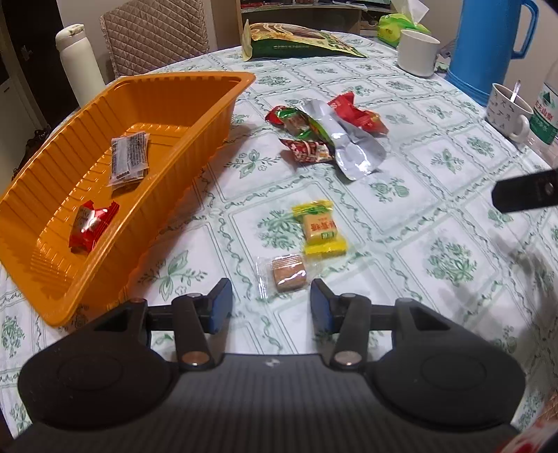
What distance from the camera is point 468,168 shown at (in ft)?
0.771

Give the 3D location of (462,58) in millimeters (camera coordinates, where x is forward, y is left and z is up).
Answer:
(327, -371, 315)

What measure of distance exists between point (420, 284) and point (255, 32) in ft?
1.668

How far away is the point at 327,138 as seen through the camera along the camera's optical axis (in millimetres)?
239

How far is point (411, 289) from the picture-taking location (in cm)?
16.2

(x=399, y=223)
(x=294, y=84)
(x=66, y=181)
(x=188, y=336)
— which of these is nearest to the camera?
(x=188, y=336)

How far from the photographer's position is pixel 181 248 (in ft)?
0.634

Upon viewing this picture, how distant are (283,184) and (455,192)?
17.6 centimetres

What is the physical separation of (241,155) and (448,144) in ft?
0.830

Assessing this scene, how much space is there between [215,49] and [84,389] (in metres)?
1.464

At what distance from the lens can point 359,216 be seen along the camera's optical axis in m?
0.203

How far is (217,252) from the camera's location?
0.624 feet

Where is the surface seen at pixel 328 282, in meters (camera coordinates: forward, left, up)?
(0.172, -0.038, -0.042)

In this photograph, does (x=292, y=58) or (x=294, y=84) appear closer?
(x=294, y=84)

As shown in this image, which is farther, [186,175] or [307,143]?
[307,143]

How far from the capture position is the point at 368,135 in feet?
0.740

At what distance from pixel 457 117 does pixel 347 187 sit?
0.269 metres

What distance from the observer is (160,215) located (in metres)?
0.193

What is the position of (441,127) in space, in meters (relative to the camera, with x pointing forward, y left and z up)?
(0.284, -0.231, 0.126)

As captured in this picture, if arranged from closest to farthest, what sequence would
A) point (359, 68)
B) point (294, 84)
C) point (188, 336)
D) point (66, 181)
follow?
point (188, 336) → point (66, 181) → point (294, 84) → point (359, 68)

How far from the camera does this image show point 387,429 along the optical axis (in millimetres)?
35

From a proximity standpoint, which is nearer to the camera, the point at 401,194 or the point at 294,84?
the point at 401,194

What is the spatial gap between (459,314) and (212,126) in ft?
0.832
